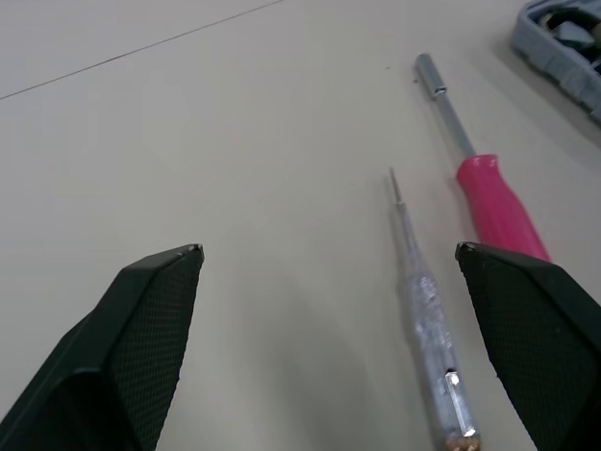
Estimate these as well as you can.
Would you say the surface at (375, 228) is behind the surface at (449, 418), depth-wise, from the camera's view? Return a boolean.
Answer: true
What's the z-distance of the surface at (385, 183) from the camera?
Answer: 0.205 m
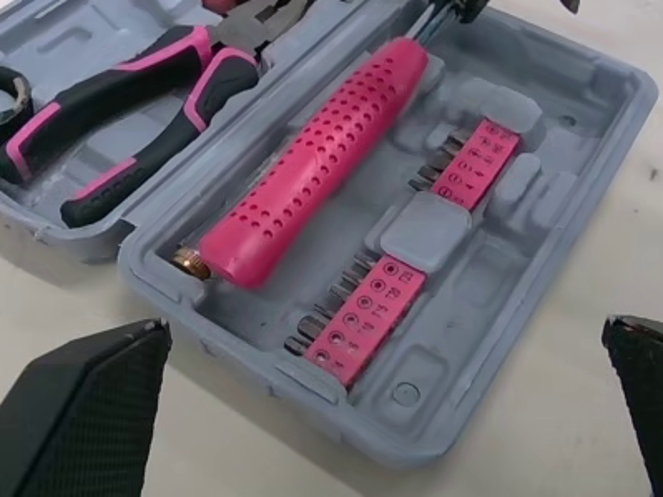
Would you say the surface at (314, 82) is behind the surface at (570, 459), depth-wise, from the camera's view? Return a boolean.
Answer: true
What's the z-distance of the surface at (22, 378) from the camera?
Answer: 0.073 m
